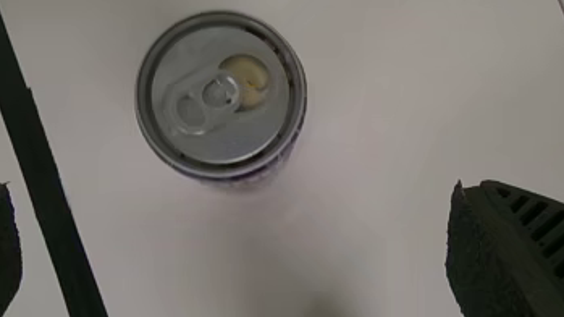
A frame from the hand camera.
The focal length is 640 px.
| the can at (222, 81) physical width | 2.1 inches |
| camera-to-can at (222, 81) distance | 8.0 inches |
